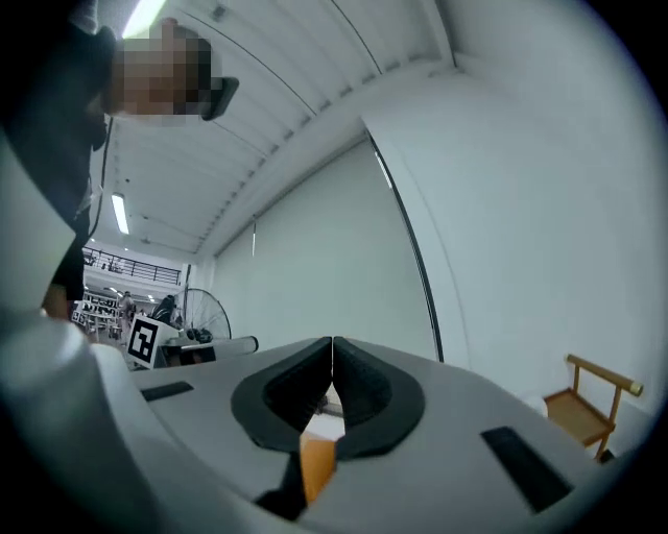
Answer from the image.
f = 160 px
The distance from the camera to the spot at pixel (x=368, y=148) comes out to 43.9 in.
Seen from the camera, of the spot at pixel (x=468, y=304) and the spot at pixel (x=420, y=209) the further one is the spot at pixel (x=420, y=209).
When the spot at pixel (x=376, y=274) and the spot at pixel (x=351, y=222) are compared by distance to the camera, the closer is the spot at pixel (x=376, y=274).
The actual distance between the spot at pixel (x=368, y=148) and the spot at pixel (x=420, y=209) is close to 33.0 in.
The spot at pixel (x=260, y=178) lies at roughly 61.6 in from the camera.
